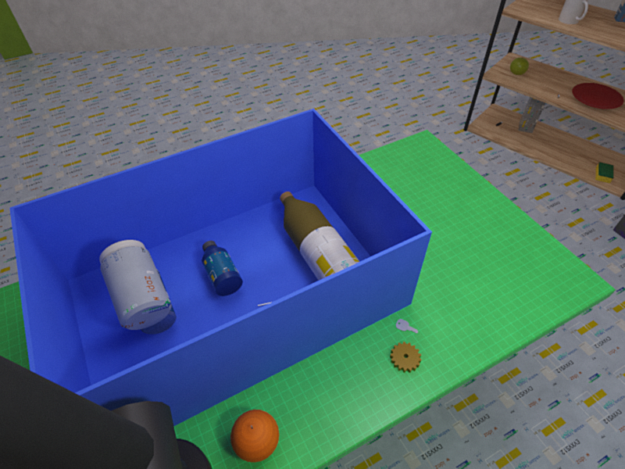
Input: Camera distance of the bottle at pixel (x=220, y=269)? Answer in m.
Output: 0.871 m
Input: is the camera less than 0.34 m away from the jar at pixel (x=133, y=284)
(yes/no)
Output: no
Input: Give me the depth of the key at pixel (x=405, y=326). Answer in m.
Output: 0.846 m
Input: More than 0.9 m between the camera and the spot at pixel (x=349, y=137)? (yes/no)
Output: yes
